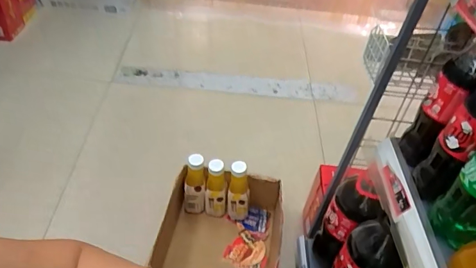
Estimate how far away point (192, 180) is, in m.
1.004
